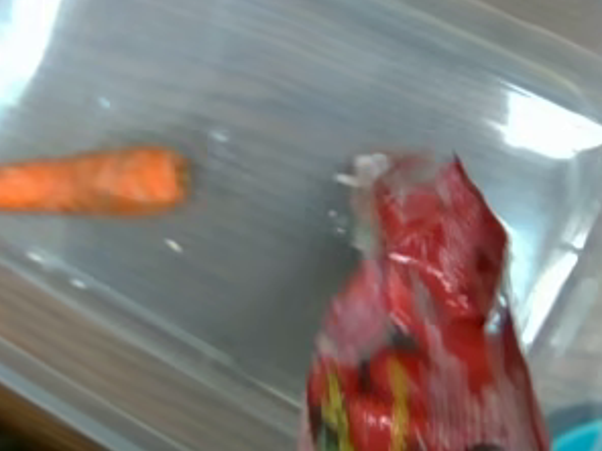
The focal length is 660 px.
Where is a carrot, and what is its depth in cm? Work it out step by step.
Position in the image: (129, 181)
Edge pixels: (50, 159), (50, 212)
Span in pixels = 212 - 159 = 53 px
Real span ≈ 2.2 cm
Distance from the camera = focal length × real span / span in pixels = 660 × 2.2 / 53 = 27.4 cm
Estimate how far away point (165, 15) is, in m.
0.304
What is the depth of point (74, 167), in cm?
27.7
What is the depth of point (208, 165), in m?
0.296
